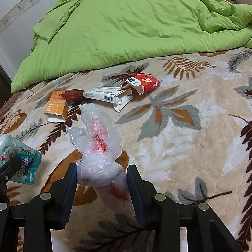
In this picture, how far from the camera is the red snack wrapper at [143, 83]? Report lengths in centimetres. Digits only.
29
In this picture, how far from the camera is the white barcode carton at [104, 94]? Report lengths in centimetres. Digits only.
31
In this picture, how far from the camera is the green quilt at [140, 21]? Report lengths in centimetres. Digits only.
47
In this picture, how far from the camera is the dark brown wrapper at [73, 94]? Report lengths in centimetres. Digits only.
34
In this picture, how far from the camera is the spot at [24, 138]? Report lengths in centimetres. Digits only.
33
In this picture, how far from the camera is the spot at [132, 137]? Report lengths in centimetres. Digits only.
25
